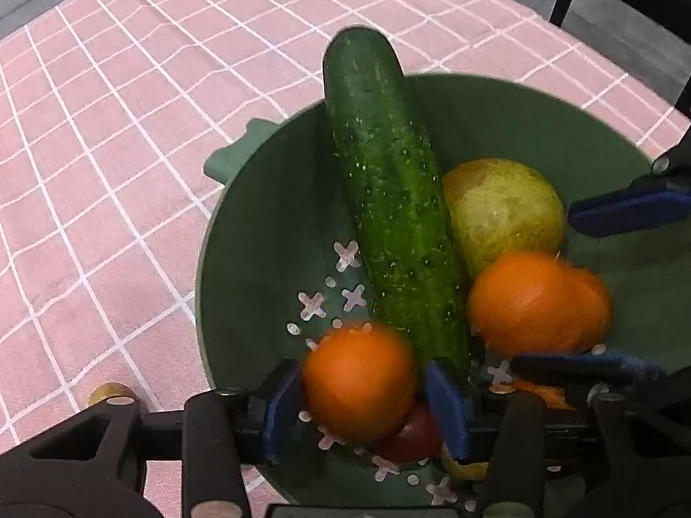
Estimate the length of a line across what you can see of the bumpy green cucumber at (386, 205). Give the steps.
Real span ≈ 3.6 cm
Edge pixels: (350, 214), (443, 192)
Span in pixels = √((443 - 350)² + (214 - 192)²) = 96 px
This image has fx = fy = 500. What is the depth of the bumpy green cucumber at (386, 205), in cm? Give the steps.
Depth = focal length × real span / span in pixels = 500 × 3.6 / 96 = 18.8 cm
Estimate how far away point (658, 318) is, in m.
0.191
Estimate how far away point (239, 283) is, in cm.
18.5
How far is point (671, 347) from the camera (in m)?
0.179
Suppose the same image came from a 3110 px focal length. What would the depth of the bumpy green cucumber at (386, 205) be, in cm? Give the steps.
Depth = focal length × real span / span in pixels = 3110 × 3.6 / 96 = 116.6 cm
